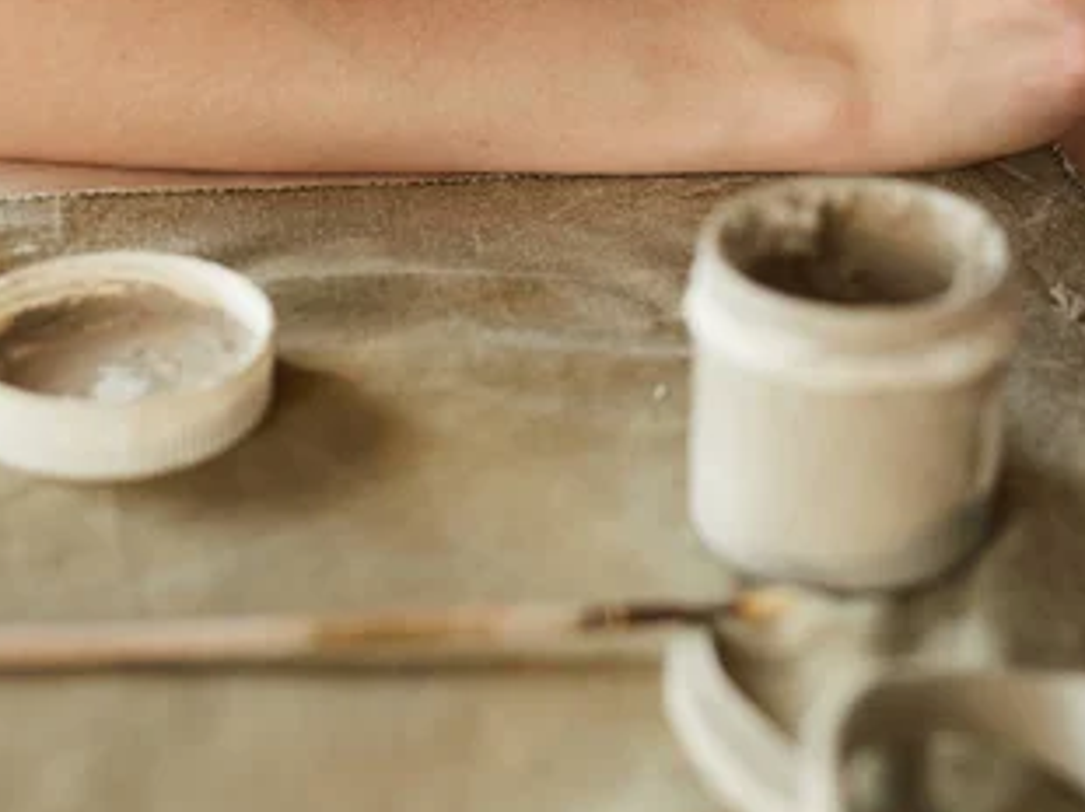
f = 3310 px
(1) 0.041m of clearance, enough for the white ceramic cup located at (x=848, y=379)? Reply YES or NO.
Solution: NO
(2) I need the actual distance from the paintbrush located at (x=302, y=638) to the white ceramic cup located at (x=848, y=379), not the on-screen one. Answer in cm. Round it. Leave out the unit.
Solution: 12
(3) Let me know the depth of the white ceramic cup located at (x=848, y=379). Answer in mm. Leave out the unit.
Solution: 631
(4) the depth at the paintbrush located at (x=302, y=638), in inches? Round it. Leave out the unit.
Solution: 25
